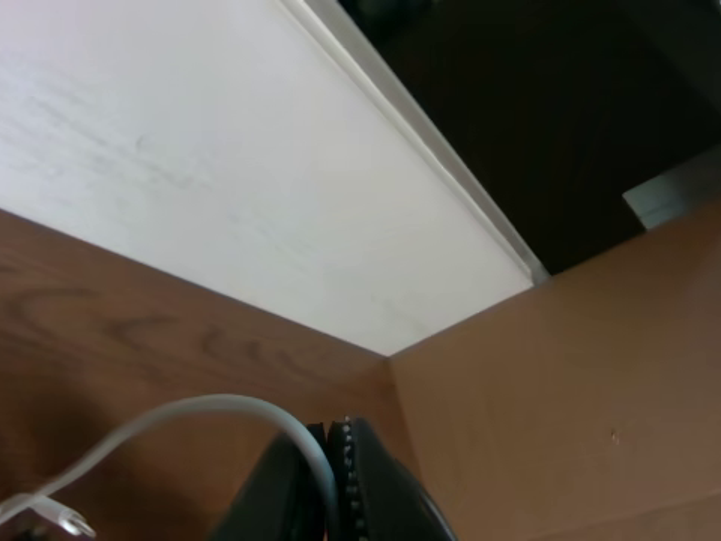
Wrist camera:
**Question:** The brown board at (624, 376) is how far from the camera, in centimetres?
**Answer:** 86.3 centimetres

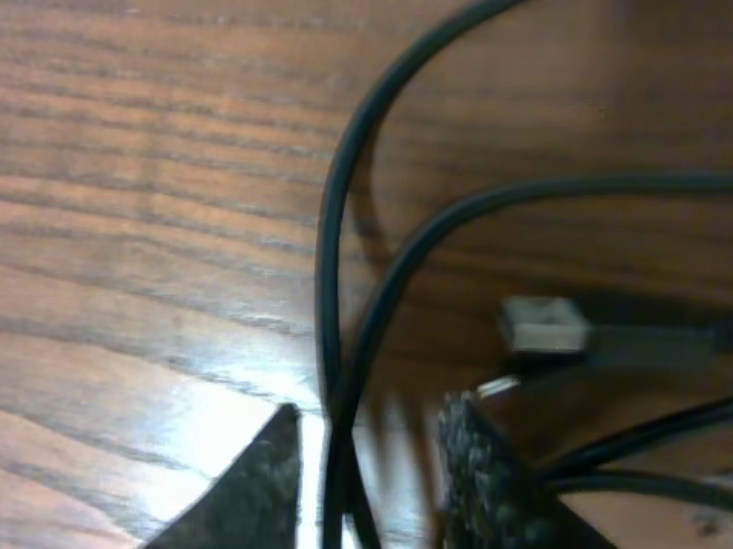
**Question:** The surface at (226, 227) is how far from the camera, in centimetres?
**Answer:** 11.1 centimetres

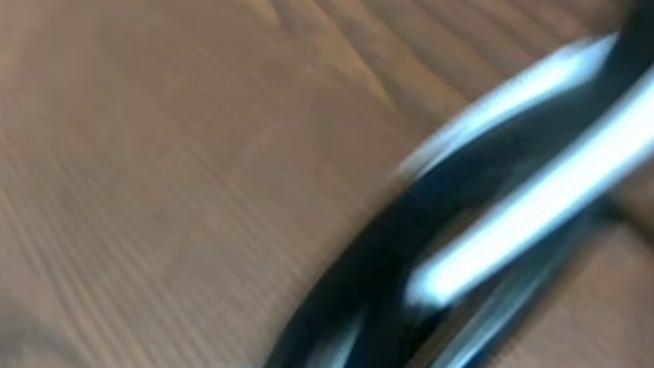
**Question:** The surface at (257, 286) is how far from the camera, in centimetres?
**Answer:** 26.9 centimetres

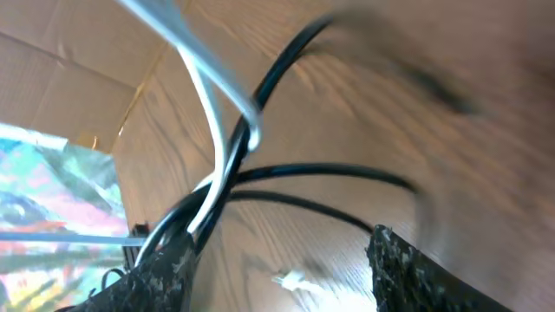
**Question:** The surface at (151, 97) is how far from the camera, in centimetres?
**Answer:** 69.4 centimetres

